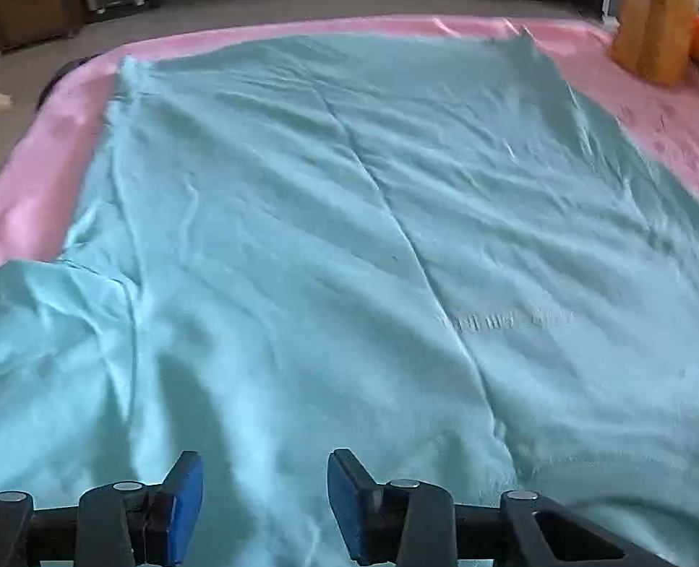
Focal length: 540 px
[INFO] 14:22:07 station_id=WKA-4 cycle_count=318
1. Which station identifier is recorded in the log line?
WKA-4
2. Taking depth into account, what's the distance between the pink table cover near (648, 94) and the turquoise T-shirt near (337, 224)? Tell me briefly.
About 36.7cm.
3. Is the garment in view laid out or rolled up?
Laid out, with some wrinkles
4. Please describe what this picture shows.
A light blue-green garment is laid out on a pink cloth, with the two dark jaws of a gripper at the bottom edge and an orange object in the upper right corner.
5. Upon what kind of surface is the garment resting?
A surface covered with pink fabric
